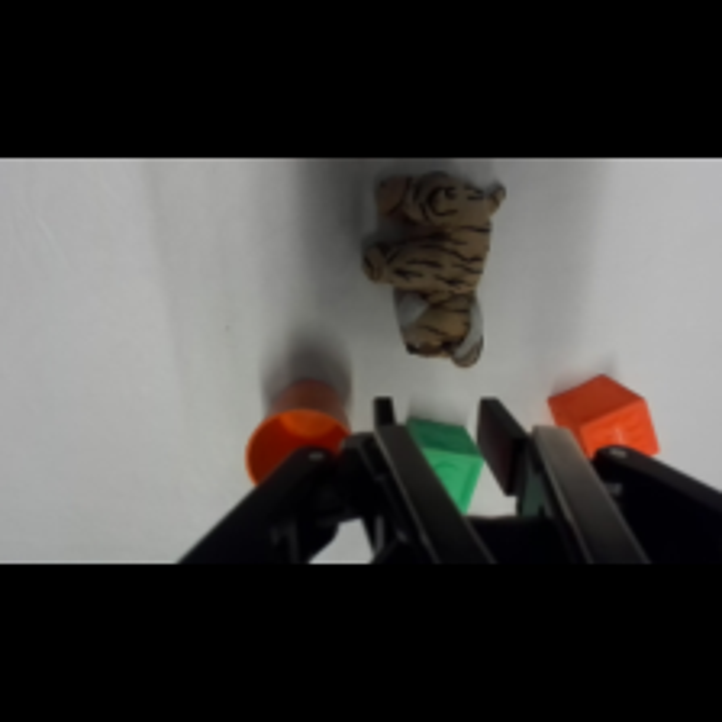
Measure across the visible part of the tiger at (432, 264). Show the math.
Actual size ≈ 8.6 cm
Opposite edges: (364, 255), (482, 272)
Size in pixels = √((482 − 364)² + (272 − 255)²) = 119 px
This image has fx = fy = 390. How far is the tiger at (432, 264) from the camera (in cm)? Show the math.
Distance from the camera = focal length × actual size ÷ size in pixels = 390 × 8.6 ÷ 119 = 28.2 cm
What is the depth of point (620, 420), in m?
0.312
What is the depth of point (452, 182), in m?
0.265
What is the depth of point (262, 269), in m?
0.309
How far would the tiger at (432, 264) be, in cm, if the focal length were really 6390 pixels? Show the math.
Distance from the camera = focal length × actual size ÷ size in pixels = 6390 × 8.6 ÷ 119 = 461.8 cm
